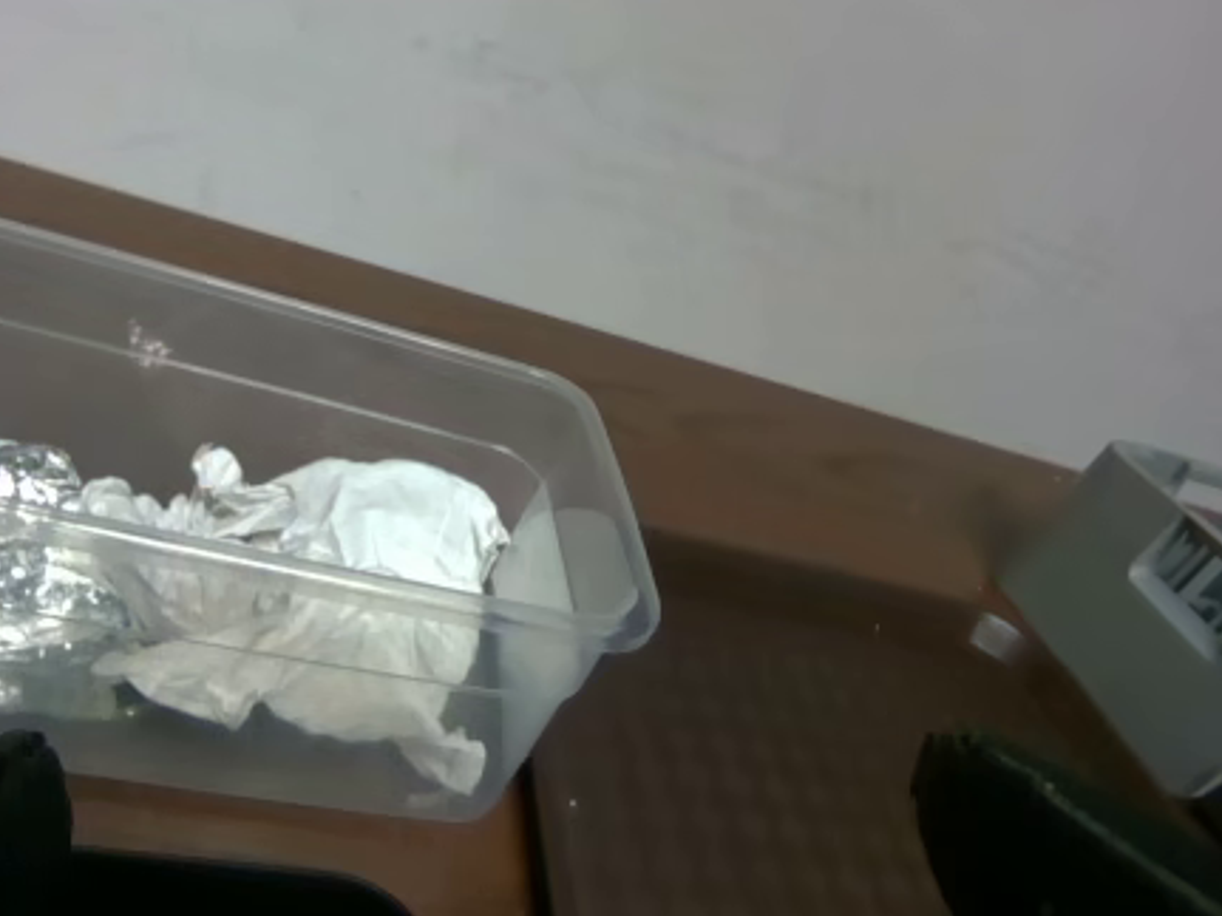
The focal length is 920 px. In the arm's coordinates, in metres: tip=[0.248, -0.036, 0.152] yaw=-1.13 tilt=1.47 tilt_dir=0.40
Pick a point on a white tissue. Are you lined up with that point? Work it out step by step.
White tissue: pixel (395, 520)
Spot straight below the gripper: below the picture
Gap right in the picture ≈ 0.010 m
Gap up in the picture ≈ 0.195 m
Picture right, in the arm's axes = (cos(yaw), sin(yaw)) = (cos(-1.13), sin(-1.13)) = (0.427, -0.904)
Picture up, in the arm's axes = (-sin(yaw), cos(yaw)) = (0.904, 0.427)
Move = gap right × picture right + gap up × picture up = 0.010 × (0.427, -0.904) + 0.195 × (0.904, 0.427) = (0.181, 0.074) m
Target = tip + move = (0.248, -0.036) + (0.181, 0.074) = (0.429, 0.038) m
Length of the move = √(0.181² + 0.074²) = 0.196 m
Lined up (within 0.02 m)? 0.196 ≥ 0.02, so no
